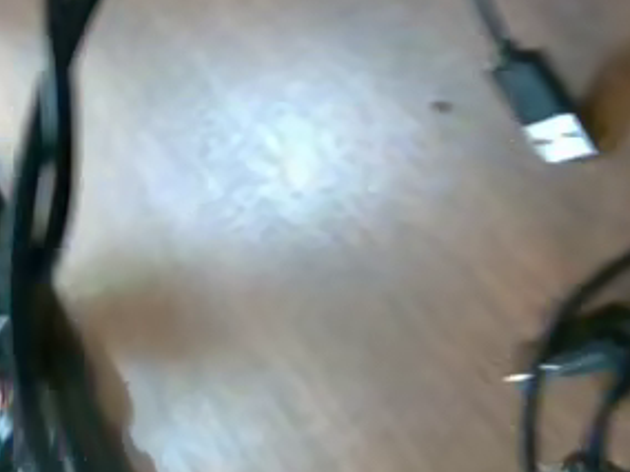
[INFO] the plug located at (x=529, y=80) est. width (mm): 14
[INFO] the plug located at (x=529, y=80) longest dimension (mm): 33
